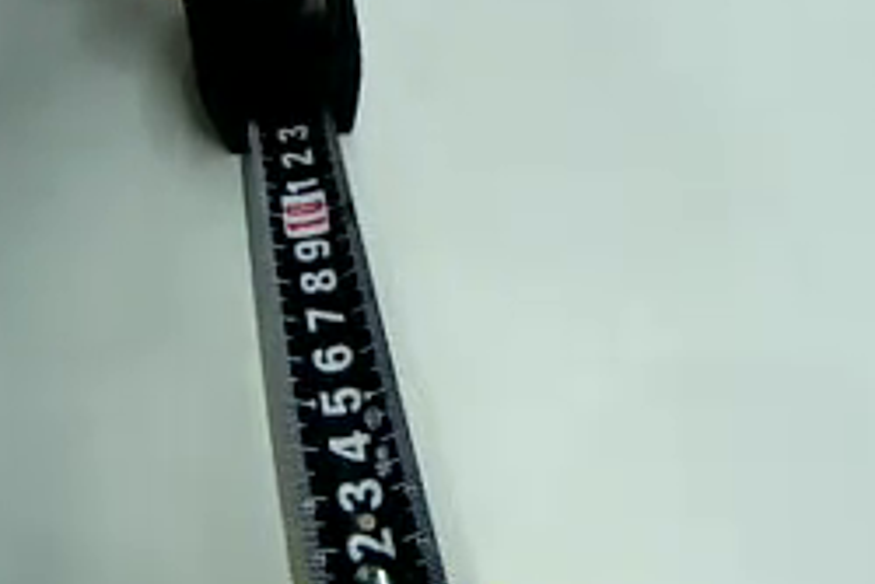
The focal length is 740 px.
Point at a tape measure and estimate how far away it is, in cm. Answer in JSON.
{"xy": [355, 498], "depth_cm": 12.5}
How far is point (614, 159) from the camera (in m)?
0.198
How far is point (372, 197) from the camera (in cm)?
19.3
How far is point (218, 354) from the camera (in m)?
0.167
